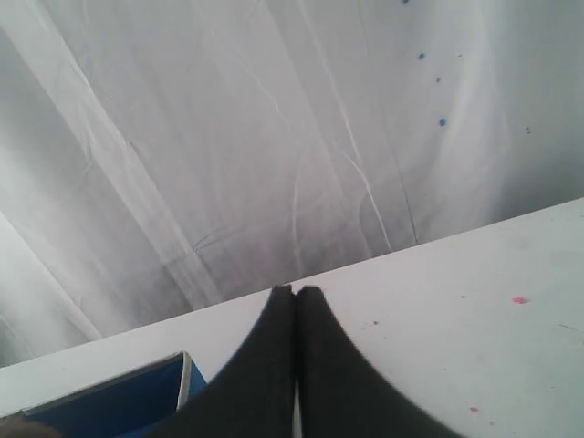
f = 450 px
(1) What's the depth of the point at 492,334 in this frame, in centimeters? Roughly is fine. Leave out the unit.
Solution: 50
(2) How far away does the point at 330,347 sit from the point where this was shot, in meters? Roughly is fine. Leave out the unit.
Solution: 0.08
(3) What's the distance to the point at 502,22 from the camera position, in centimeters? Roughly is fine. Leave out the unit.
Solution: 61
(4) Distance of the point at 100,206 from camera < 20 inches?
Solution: no
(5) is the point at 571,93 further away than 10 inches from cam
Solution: yes
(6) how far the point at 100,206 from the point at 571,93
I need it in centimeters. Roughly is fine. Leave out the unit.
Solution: 74
